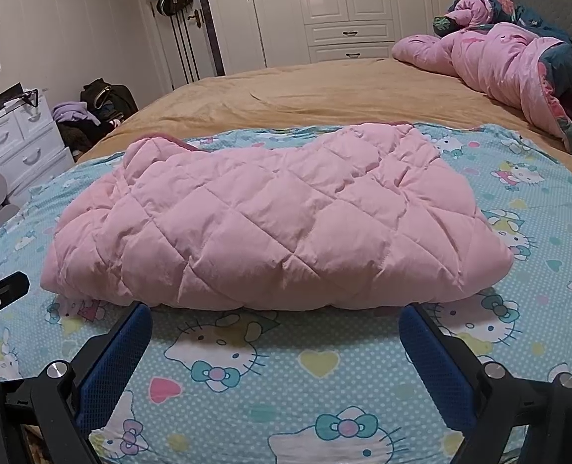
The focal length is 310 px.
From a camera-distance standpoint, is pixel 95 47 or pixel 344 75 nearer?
pixel 344 75

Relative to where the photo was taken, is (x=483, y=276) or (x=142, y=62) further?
(x=142, y=62)

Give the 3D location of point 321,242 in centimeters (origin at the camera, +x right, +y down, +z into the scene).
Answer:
(3.1, 1.0, 26.4)

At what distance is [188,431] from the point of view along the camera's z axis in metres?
0.223

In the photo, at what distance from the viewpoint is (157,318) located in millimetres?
331

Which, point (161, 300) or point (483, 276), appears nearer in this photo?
point (483, 276)

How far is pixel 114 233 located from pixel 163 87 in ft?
11.826

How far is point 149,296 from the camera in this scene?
293 millimetres

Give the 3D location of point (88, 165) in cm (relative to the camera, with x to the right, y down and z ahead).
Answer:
(-61.2, -20.1, 78.8)

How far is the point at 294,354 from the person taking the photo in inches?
10.88

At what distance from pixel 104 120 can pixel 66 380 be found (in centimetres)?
226.7

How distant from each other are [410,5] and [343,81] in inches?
71.81

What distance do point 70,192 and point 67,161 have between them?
1184 millimetres

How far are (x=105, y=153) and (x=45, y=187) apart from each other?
9.41 inches

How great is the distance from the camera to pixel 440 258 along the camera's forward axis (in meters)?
0.249

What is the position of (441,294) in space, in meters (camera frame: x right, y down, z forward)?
(0.143, 0.058, 0.250)

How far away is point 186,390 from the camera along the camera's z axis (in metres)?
0.257

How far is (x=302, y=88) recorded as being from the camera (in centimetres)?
113.2

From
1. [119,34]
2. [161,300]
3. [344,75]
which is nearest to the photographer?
[161,300]

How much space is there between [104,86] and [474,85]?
8.173 feet

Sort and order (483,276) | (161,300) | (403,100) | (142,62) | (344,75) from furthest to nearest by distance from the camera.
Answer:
(142,62)
(344,75)
(403,100)
(161,300)
(483,276)

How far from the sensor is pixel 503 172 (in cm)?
46.1

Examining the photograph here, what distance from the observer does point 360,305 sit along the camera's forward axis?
0.272 m
